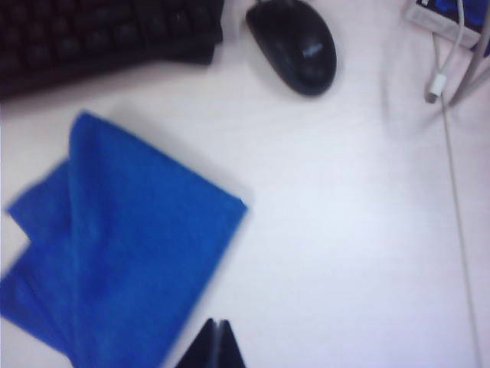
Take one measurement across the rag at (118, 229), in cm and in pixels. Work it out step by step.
Actual size ≈ 17.1 cm
Edge pixels: (49, 345), (164, 154)
Size in pixels = √((164 - 49)² + (345 - 154)²) = 223 px
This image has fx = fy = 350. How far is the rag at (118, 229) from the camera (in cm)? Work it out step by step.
Depth = focal length × actual size / size in pixels = 350 × 17.1 / 223 = 26.8 cm
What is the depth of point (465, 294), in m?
0.301
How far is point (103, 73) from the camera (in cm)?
32.9
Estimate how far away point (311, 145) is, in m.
0.327
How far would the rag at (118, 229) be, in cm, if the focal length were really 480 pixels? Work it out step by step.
Depth = focal length × actual size / size in pixels = 480 × 17.1 / 223 = 36.8 cm
